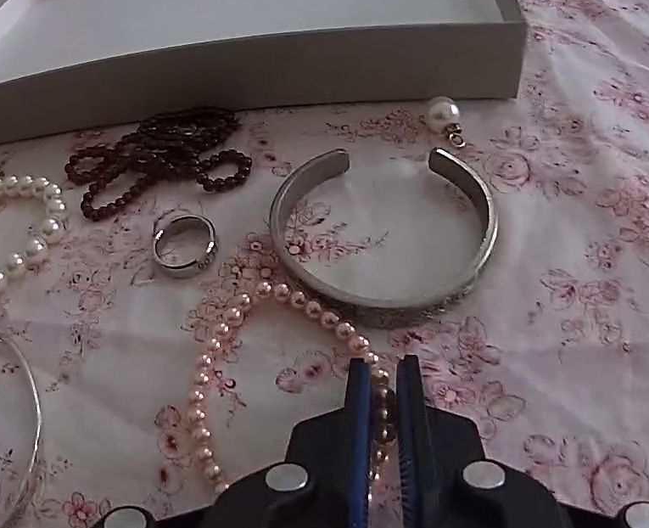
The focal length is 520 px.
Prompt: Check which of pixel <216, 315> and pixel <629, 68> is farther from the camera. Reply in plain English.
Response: Depth comparison of pixel <216, 315> and pixel <629, 68>: the farther is pixel <629, 68>.

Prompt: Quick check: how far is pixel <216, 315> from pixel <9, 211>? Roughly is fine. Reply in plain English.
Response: Going straight from pixel <216, 315> to pixel <9, 211> covers 0.11 meters.

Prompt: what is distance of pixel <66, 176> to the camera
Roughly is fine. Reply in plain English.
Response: The distance from the camera to pixel <66, 176> is 0.20 meters.

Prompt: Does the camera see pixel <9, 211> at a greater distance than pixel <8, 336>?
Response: Yep.

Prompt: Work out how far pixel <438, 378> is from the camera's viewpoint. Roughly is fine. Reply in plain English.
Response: The camera is separated from pixel <438, 378> by 0.13 meters.

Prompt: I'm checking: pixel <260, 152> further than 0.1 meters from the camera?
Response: Yep.

